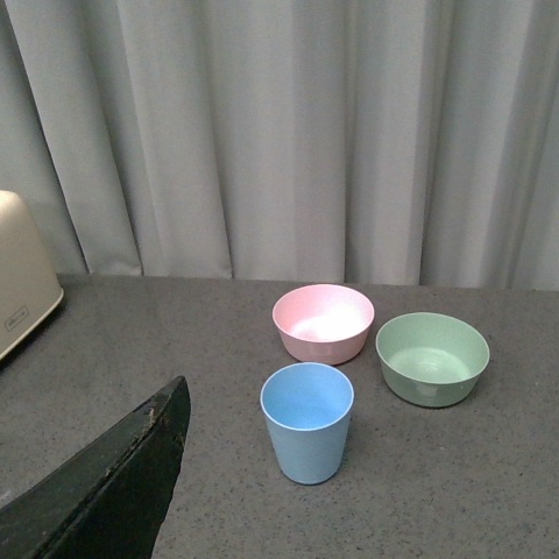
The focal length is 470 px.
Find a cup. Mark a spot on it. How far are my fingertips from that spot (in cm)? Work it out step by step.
Where the fingertips would meet: pixel (368, 389), depth ≈ 10.0 cm
Cup: pixel (306, 398), depth ≈ 42.9 cm
Ahead = object depth - fingertip depth = 42.9 - 10.0 = 32.9 cm
Right of the fingertips ≈ -3.2 cm
Down from the fingertips ≈ 8.3 cm
Straight-line distance = √(ahead² + right² + down²) = √(32.9² + (-3.2)² + 8.3²) = 34.1 cm
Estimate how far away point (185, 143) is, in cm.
59.1
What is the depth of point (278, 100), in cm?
56.2
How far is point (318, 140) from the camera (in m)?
0.583
